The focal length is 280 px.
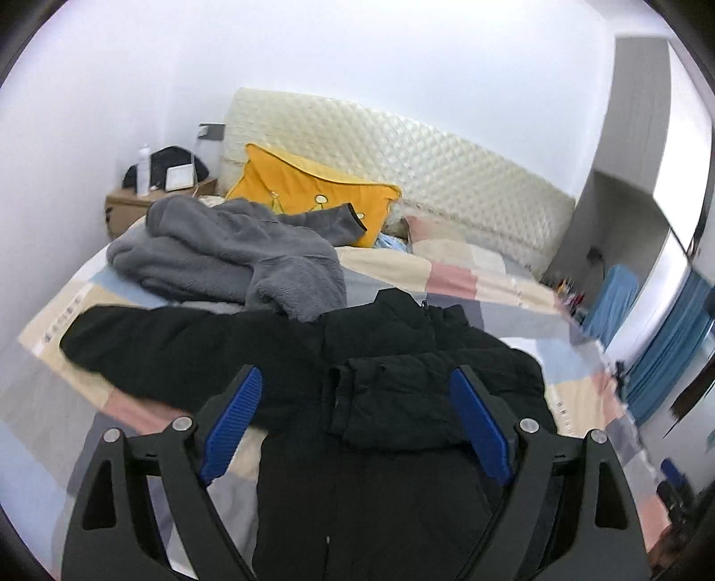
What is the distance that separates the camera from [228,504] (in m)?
0.227

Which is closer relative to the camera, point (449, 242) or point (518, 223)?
point (449, 242)

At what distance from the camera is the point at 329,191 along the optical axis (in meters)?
0.966

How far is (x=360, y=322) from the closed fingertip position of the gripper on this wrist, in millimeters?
358

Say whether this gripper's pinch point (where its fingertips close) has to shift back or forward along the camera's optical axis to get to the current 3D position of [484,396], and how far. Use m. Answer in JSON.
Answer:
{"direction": "back", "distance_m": 0.045}

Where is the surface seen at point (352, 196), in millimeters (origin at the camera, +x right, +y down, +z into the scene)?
(-7, -355, 964)

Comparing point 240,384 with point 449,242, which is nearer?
point 240,384

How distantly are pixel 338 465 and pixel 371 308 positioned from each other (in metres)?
0.301

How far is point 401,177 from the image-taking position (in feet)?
3.460

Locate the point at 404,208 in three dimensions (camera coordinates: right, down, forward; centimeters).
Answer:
(21.1, -36.1, 111.8)

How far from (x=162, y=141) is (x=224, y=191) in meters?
0.557

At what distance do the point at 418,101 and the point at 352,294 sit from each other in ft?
2.997

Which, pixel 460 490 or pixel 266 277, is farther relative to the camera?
pixel 266 277

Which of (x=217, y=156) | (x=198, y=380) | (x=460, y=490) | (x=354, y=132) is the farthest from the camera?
(x=217, y=156)

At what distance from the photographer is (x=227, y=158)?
100.8cm

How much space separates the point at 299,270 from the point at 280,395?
0.856 ft

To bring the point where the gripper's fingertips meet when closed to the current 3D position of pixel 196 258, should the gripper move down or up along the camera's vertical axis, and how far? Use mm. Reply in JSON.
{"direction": "up", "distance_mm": 113}

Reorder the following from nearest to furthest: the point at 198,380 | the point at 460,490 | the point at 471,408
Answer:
the point at 471,408 < the point at 460,490 < the point at 198,380

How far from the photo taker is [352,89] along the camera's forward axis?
3.049 feet

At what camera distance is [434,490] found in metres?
0.259

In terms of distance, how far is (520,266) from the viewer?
1.059m

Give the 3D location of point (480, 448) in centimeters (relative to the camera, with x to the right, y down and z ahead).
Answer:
(4.2, 5.2, 7.5)

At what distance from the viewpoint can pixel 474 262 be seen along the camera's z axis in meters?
0.940

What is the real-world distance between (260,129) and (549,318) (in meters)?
1.345

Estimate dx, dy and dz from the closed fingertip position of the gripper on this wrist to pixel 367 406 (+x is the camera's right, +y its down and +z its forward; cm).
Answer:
(1.7, 11.2, 20.8)

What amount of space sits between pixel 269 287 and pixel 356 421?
0.281m

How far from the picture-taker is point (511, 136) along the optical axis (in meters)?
0.972
